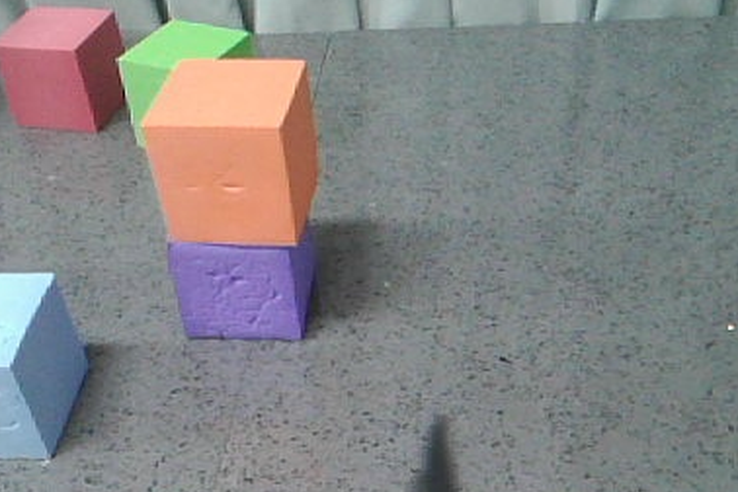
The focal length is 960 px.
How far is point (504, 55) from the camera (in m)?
0.683
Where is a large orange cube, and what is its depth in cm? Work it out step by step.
Location: (227, 123)
Edges: (230, 59), (230, 243)
Apparent size = 243 - 59 = 184 px
True size ≈ 8.3 cm
Depth = focal length * true size / apparent size = 960 * 8.3 / 184 = 43.3 cm
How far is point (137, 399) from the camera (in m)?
0.454
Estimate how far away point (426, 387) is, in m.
0.445
